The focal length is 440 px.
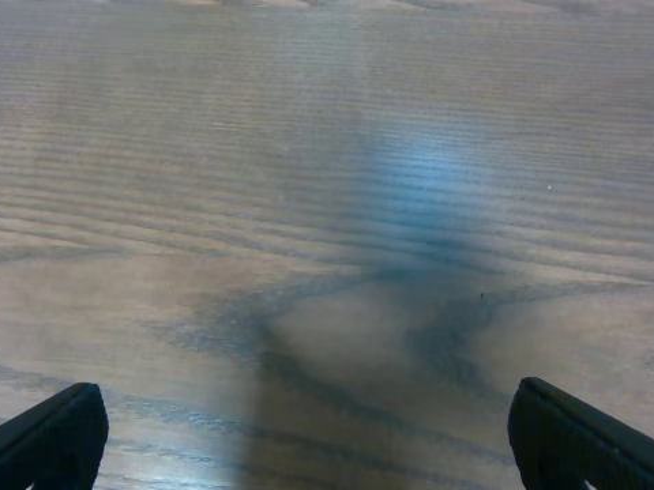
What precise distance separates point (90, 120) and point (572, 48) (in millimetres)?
288

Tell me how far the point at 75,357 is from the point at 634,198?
281 mm

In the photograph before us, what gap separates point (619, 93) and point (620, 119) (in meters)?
0.018

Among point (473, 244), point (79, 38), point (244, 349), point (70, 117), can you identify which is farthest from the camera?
point (79, 38)

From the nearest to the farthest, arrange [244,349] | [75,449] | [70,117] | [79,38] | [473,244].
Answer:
[75,449], [244,349], [473,244], [70,117], [79,38]

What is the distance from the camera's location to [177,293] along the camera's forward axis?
0.678 ft

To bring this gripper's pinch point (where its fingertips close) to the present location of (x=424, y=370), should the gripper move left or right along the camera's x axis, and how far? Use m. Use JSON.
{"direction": "right", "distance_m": 0.049}

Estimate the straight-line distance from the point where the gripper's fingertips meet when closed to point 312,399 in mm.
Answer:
99

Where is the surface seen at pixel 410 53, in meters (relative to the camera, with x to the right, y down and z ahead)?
(0.050, -0.115, 0.269)

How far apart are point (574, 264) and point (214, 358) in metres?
0.173

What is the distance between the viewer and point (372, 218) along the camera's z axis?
0.734 ft

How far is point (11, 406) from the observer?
0.605 feet

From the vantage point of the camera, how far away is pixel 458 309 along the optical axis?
8.08 inches

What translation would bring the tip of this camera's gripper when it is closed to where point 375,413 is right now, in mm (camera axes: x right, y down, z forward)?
(27, 37, 92)

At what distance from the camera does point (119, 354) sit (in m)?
0.194

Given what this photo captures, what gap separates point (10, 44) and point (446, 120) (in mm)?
279

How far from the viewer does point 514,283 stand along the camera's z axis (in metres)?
0.211

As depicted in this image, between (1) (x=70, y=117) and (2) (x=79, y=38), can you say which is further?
(2) (x=79, y=38)

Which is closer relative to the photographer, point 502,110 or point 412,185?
point 412,185

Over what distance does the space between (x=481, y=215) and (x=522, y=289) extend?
0.133 ft

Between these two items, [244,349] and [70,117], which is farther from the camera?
[70,117]

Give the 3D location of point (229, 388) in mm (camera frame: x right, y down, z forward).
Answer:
(-42, 62, 190)

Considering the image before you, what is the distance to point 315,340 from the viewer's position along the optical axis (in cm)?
19.8

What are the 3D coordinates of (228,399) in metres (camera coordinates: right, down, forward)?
(-0.043, 0.067, 0.188)

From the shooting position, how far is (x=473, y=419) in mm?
187

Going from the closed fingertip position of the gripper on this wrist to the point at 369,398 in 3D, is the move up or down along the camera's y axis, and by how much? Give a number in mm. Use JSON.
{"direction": "down", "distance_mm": 31}

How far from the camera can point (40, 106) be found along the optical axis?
252mm
